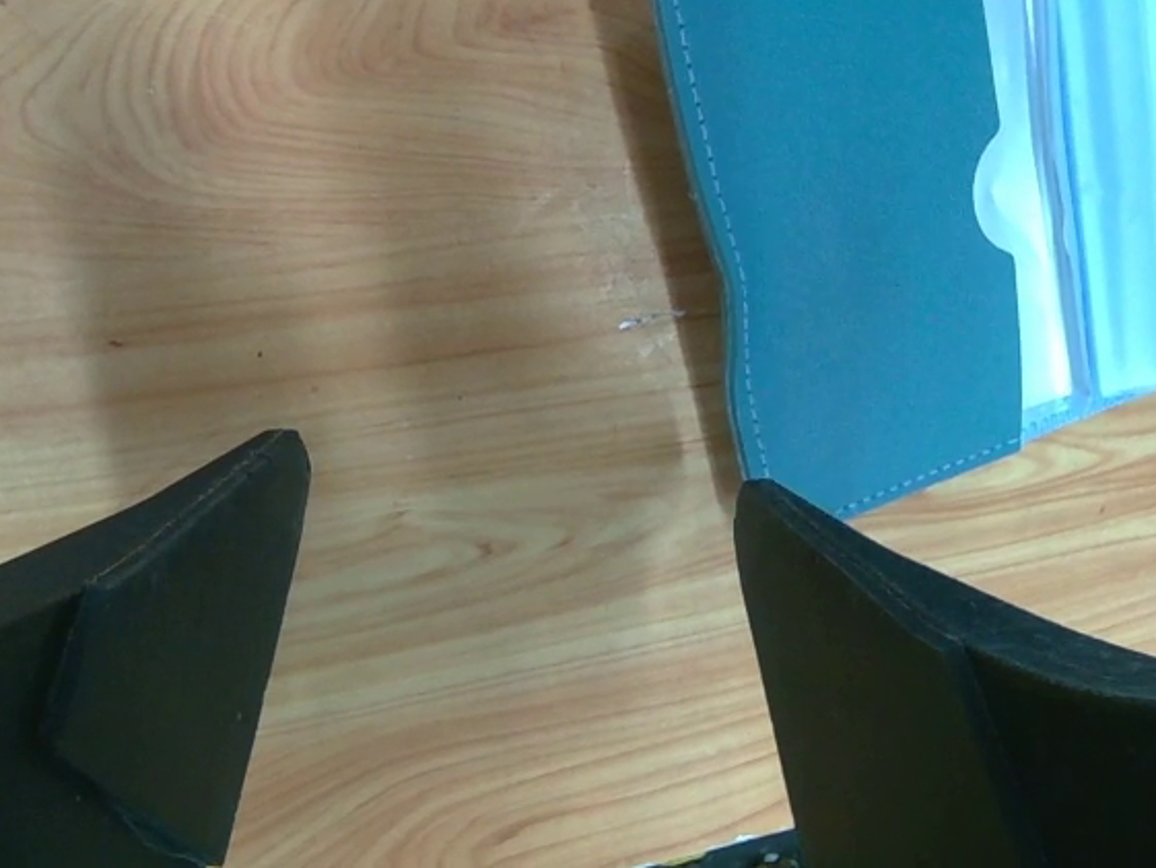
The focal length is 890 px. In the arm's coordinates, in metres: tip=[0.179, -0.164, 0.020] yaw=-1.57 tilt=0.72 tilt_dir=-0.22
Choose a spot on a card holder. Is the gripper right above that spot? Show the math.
Card holder: at (1018, 75)
Where the gripper would land: (493, 470)
Error right in the image ≈ 0.091 m
Error up in the image ≈ 0.072 m
Image right, in the arm's axes = (cos(yaw), sin(yaw)) = (cos(-1.57), sin(-1.57)) = (0.001, -1.000)
Image up, in the arm's axes = (-sin(yaw), cos(yaw)) = (1.000, 0.001)
Move = error right × image right + error up × image up = 0.091 × (0.001, -1.000) + 0.072 × (1.000, 0.001) = (0.072, -0.091) m
Goal = tip + move = (0.179, -0.164) + (0.072, -0.091) = (0.251, -0.255) m
Distance to move = √(0.072² + (-0.091)²) = 0.116 m
Lined up (within 0.02 m)? 0.116 ≥ 0.02, so no
